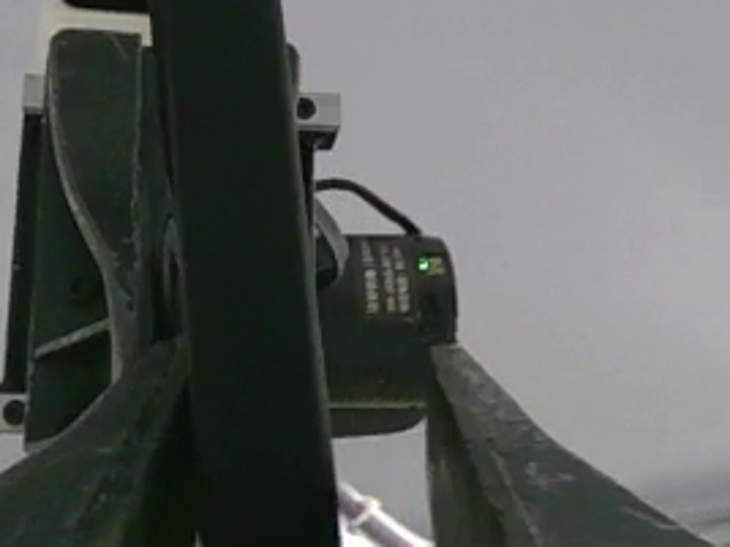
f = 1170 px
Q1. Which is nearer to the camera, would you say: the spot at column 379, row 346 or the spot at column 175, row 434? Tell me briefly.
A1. The spot at column 175, row 434.

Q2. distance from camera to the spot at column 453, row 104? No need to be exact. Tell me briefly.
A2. Depth: 77 centimeters.

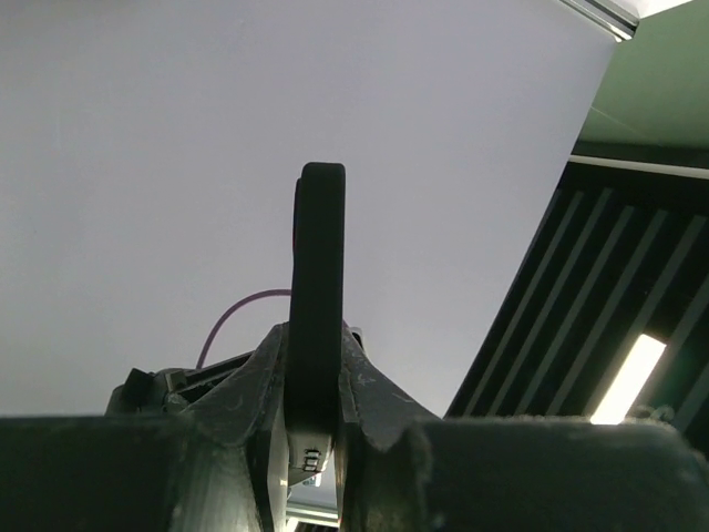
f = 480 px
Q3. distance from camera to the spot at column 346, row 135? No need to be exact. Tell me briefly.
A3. Depth: 76 centimeters.

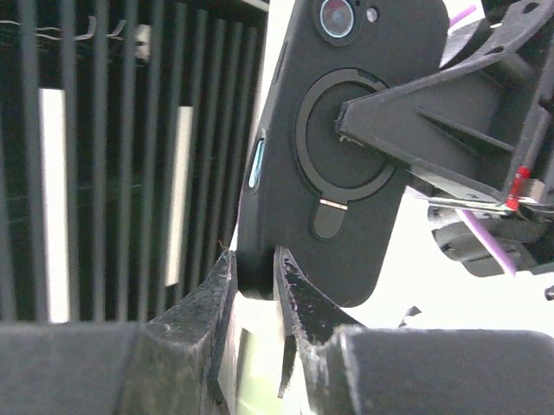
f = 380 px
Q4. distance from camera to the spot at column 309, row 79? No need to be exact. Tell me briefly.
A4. Depth: 15 centimeters.

